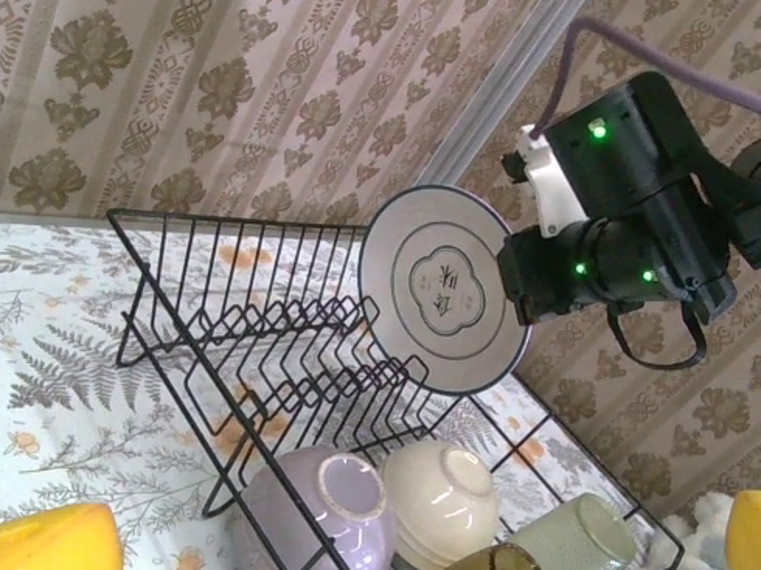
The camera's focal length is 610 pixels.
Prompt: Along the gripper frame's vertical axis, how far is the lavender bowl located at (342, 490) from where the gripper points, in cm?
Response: Down by 21 cm.

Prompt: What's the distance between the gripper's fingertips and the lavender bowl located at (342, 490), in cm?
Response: About 32 cm.

